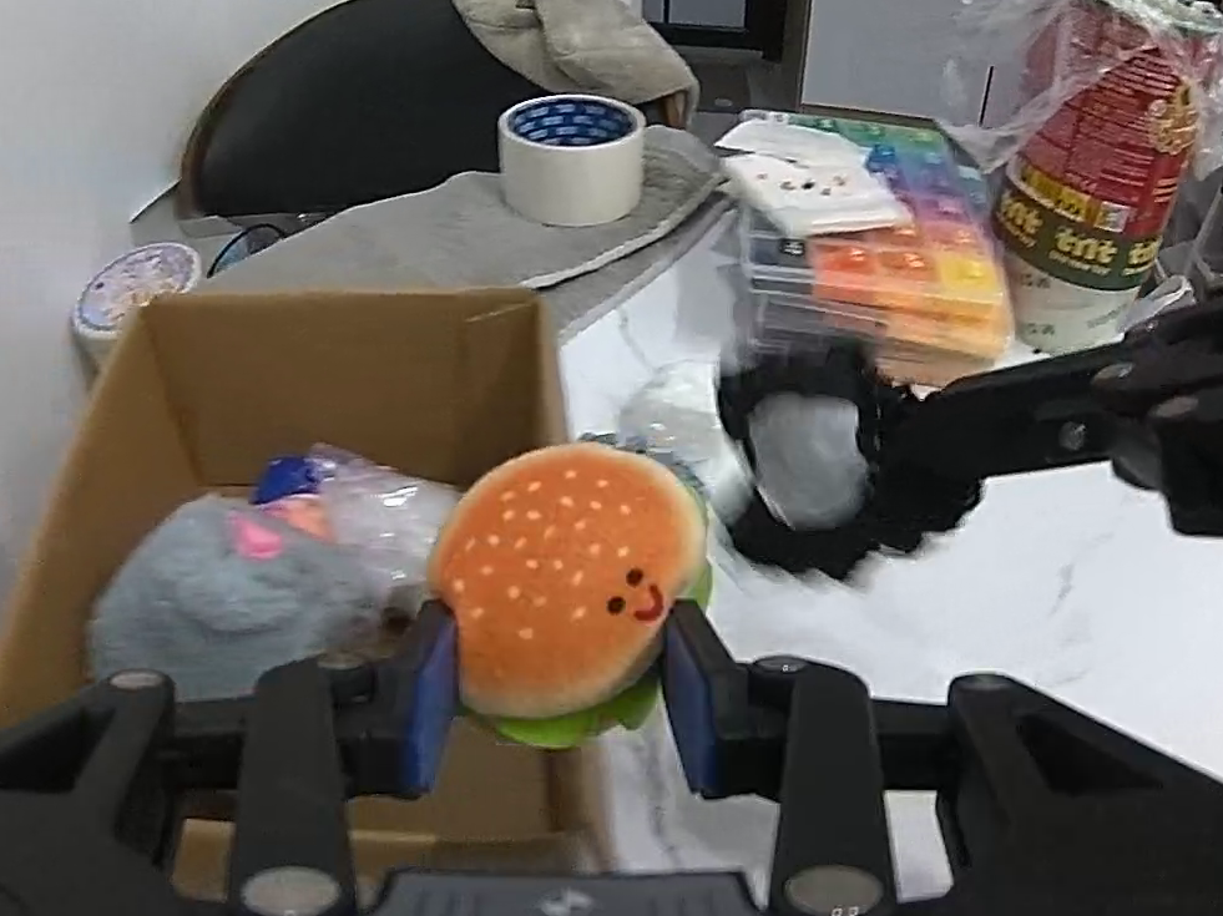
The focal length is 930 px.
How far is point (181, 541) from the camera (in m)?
0.224
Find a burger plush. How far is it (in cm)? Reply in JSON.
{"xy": [559, 567], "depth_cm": 14.9}
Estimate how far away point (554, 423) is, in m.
0.279
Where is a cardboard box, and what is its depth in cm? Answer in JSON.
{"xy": [440, 386], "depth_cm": 34.7}
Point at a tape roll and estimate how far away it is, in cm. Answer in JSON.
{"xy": [572, 156], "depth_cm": 50.3}
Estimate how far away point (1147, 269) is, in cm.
41.5
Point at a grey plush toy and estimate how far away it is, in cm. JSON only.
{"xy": [226, 595], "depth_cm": 22.2}
